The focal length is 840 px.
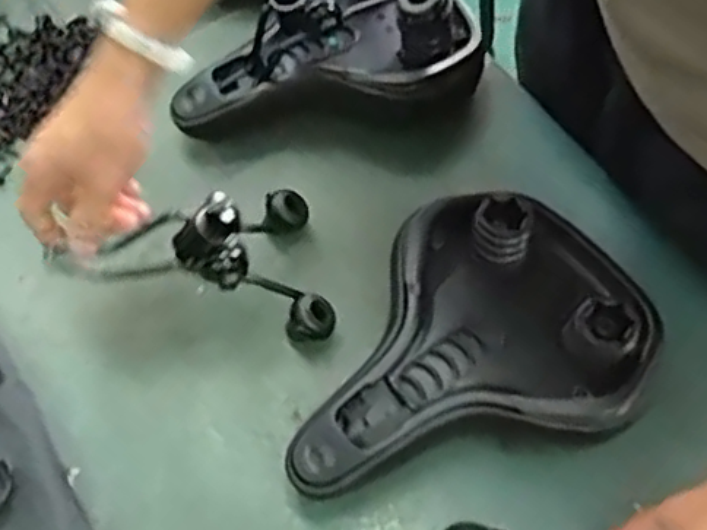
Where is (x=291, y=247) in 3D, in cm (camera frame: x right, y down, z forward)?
(-4.9, -1.4, 65.1)

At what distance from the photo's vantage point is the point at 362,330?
61.9 cm

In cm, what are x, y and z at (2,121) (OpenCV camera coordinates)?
(-30.1, -12.3, 69.3)

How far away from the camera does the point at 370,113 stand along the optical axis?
2.278 feet

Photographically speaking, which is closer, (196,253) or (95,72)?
(95,72)

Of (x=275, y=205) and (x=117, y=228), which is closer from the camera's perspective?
(x=117, y=228)

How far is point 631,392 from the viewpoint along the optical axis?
51.3cm

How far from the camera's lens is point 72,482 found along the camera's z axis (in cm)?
55.3

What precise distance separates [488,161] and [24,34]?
17.03 inches

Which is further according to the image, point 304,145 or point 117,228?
point 304,145

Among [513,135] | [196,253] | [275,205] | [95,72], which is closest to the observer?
[95,72]

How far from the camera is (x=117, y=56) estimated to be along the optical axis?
48.2 centimetres

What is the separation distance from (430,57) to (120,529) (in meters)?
0.41

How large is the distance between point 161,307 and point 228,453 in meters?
0.13

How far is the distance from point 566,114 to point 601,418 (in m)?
0.27

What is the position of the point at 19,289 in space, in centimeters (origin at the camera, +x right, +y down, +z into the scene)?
(-25.5, 1.9, 61.9)

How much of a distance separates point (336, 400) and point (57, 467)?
0.641 ft

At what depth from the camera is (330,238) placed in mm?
666

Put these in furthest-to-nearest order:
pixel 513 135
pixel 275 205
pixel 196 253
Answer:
pixel 513 135
pixel 275 205
pixel 196 253

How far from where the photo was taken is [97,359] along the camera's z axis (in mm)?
606

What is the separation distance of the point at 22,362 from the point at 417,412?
28.9cm

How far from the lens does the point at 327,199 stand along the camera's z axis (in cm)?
67.7

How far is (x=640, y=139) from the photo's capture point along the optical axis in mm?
603
